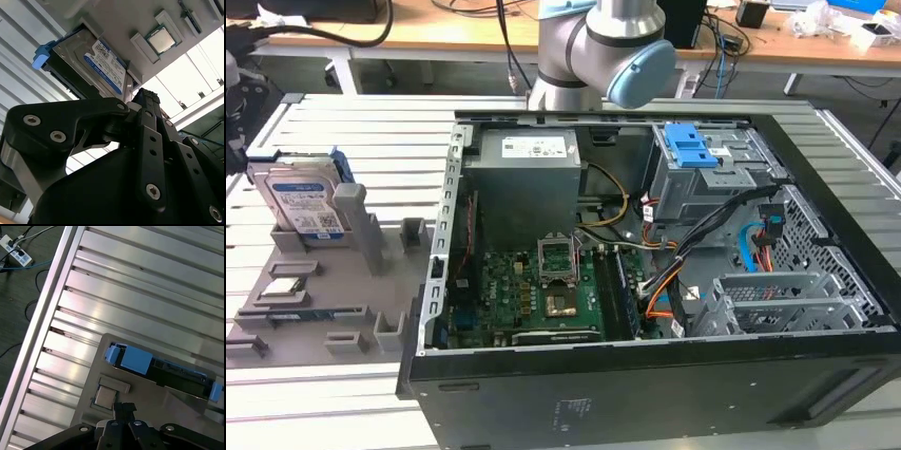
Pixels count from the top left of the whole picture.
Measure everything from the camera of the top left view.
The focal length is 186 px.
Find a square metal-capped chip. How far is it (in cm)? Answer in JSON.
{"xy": [161, 41], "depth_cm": 28.1}
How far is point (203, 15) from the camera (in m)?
0.268
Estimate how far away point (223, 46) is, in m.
0.301
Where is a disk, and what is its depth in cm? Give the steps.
Location: (98, 65)
Endpoints: (67, 38), (125, 86)
Apparent size = √((125 − 67)² + (86 − 38)²) = 75 px
Real size ≈ 8.8 cm
Depth = focal length × real size ÷ apparent size = 186 × 8.8 ÷ 75 = 21.8 cm
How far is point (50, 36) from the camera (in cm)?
29.8
